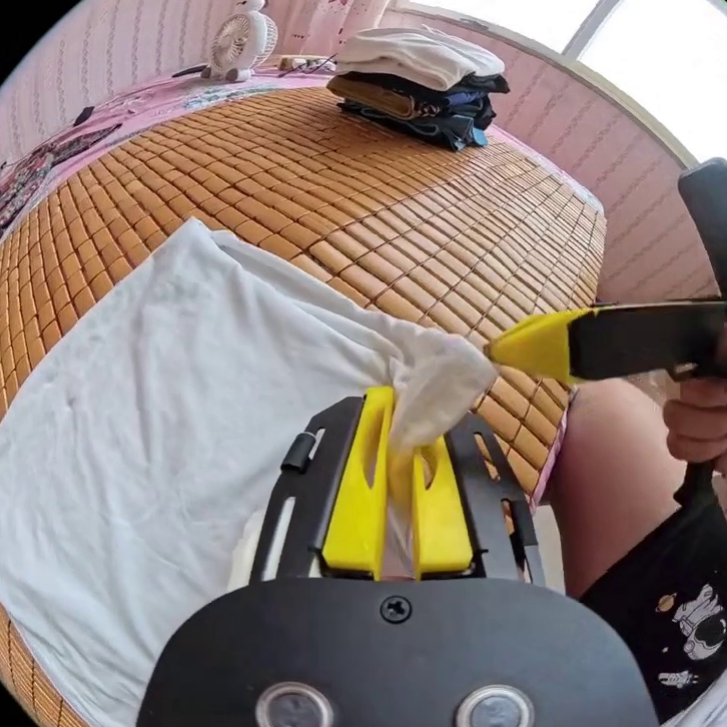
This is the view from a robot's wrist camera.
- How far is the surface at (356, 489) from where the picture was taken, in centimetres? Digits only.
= 8
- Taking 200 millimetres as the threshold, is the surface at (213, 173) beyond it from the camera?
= Yep.
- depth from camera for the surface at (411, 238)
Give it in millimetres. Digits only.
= 256
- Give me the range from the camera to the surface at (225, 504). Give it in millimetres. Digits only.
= 135
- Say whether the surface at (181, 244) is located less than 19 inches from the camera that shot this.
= Yep.
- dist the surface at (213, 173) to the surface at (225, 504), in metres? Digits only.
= 0.35
